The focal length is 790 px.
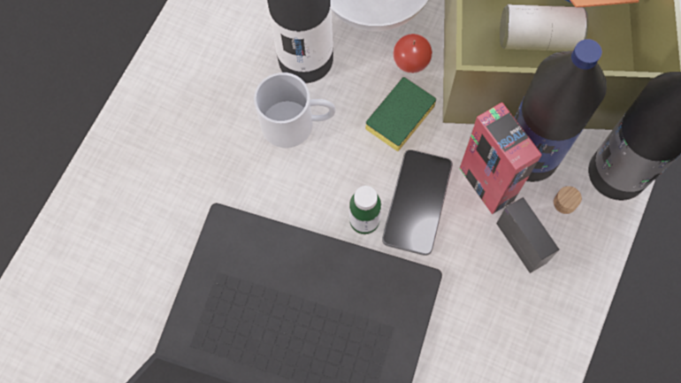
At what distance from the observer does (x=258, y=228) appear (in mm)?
1156

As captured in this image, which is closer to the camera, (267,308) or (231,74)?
(267,308)

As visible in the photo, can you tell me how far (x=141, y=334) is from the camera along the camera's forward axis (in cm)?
111.9

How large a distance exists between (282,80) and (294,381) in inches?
17.01

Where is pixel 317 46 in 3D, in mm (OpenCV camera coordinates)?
(-33, -210, 1153)

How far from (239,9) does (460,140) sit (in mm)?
418

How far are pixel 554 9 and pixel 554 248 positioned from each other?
14.91 inches

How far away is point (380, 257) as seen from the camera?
44.83 inches

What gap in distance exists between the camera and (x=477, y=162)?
111.0 centimetres

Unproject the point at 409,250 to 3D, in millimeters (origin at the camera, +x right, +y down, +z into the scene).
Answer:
(99, 86, 1147)

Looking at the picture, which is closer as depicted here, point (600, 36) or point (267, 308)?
point (267, 308)

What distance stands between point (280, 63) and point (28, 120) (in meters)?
1.02

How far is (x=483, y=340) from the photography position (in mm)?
1109

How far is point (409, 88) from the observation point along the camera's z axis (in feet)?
3.98

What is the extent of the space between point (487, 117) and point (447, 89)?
0.15 metres

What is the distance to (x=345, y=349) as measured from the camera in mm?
1096

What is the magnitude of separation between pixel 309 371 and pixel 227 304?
0.15 m

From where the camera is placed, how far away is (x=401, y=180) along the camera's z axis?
3.878 feet

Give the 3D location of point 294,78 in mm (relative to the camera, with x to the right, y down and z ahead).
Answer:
(-66, -164, 1151)

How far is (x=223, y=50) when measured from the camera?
1269 mm
